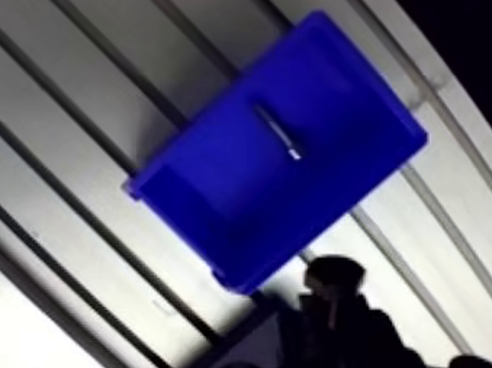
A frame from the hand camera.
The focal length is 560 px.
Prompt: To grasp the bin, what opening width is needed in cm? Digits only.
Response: 10.1

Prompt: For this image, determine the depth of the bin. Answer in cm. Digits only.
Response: 37.8

